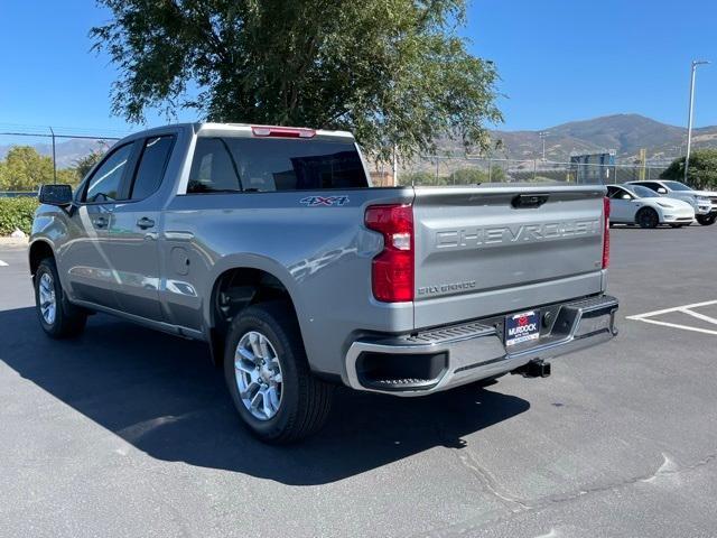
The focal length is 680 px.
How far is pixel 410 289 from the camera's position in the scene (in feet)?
11.3

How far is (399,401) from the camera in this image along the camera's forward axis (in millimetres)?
5062

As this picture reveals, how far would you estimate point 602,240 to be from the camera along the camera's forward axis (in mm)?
4629

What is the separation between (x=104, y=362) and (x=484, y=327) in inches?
150

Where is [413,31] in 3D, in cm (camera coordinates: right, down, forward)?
(114, -487, 1399)

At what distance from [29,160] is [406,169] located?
2116 cm

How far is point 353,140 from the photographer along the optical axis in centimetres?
608

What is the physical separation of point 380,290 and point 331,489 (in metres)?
1.12

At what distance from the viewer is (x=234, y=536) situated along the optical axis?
3168mm

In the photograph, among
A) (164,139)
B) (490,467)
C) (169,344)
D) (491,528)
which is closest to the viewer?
(491,528)

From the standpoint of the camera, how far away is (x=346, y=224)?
3574 millimetres

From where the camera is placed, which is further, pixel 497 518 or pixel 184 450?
pixel 184 450

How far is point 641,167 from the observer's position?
4150 centimetres

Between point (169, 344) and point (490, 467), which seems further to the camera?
point (169, 344)

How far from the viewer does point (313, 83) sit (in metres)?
14.5

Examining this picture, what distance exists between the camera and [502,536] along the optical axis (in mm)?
3148

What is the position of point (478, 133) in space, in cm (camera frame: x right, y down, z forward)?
(287, -322, 1623)

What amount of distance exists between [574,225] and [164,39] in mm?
12049

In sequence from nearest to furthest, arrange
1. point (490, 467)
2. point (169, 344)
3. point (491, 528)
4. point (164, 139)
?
point (491, 528) → point (490, 467) → point (164, 139) → point (169, 344)

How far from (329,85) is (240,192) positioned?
10470 millimetres

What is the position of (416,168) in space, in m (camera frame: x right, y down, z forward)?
(1.59, -2.76, 18.78)

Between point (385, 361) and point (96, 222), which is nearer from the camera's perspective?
point (385, 361)

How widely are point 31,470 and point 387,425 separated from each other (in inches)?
85.2
